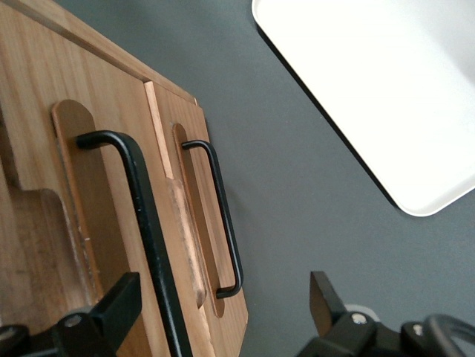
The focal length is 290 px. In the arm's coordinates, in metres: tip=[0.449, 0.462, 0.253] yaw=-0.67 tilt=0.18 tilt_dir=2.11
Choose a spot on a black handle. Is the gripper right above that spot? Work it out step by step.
Black handle: pixel (228, 291)
Going straight down, the gripper lands at: (266, 202)
Error right in the picture ≈ -0.031 m
Error up in the picture ≈ -0.075 m
Picture right, in the arm's axes = (cos(yaw), sin(yaw)) = (cos(-0.67), sin(-0.67)) = (0.784, -0.621)
Picture up, in the arm's axes = (-sin(yaw), cos(yaw)) = (0.621, 0.784)
Move = error right × picture right + error up × picture up = -0.031 × (0.784, -0.621) + (-0.075) × (0.621, 0.784) = (-0.071, -0.040) m
New position = tip + move = (0.449, 0.462) + (-0.071, -0.040) = (0.378, 0.422) m
Length of the move = √((-0.071)² + (-0.040)²) = 0.081 m
Lined up (within 0.02 m)? 0.081 ≥ 0.02, so no
